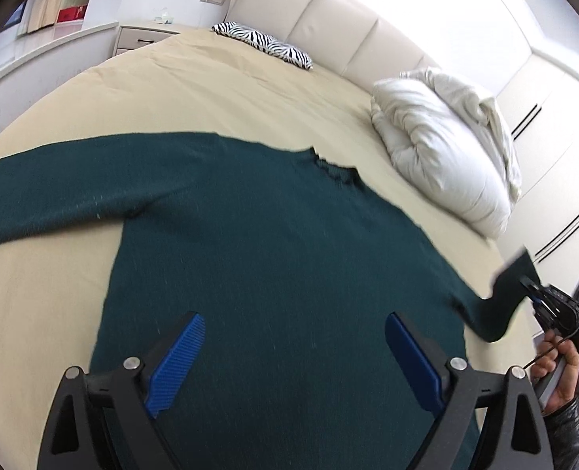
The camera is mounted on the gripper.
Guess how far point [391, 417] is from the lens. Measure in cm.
Around 15.2 cm.
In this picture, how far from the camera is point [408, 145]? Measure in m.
Roughly 0.628 m.
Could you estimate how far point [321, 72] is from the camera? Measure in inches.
Point [321, 72] sits about 46.0 in away.
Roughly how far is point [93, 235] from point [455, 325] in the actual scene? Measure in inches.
That's roughly 17.7 in.
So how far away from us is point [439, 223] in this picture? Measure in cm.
Point [439, 223] sits about 52.1 cm away.
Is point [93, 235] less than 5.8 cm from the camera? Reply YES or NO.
NO
